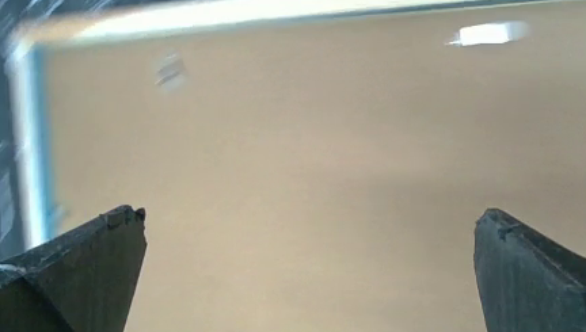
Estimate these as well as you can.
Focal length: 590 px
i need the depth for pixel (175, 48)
34.2 cm.

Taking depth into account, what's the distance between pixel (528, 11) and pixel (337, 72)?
9.5 cm.

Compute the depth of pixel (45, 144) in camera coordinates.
42.5 cm.

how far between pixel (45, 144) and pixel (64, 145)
2.4 cm.

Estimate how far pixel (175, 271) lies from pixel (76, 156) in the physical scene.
11.0 cm.

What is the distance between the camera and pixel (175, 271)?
36.4 cm.

